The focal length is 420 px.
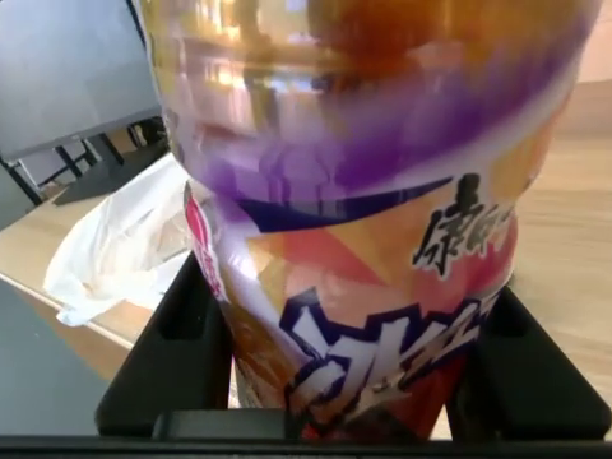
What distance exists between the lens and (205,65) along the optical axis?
0.054 m

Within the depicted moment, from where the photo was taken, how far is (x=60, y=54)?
0.790 meters

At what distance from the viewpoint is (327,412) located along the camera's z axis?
7.9 cm

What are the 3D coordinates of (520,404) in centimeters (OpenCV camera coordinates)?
(3.5, 2.8, 6.8)

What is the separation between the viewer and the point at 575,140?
409mm

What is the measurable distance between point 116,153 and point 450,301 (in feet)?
3.240

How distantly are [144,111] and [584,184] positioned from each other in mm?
713

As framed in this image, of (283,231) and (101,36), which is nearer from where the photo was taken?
(283,231)

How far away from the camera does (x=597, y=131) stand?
406mm

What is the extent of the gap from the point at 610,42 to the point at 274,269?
0.553m

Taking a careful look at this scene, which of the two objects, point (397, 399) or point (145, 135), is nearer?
point (397, 399)

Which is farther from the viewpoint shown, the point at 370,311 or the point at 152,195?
the point at 152,195

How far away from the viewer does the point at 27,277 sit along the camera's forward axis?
65.0 cm

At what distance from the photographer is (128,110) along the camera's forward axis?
79.3 centimetres

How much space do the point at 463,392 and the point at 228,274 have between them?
0.052m

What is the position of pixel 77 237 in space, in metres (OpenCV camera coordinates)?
(-0.265, 0.010, 0.475)

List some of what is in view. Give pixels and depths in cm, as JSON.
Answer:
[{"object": "bottle", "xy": [376, 242], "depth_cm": 6.1}]

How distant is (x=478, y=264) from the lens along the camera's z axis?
2.68 inches
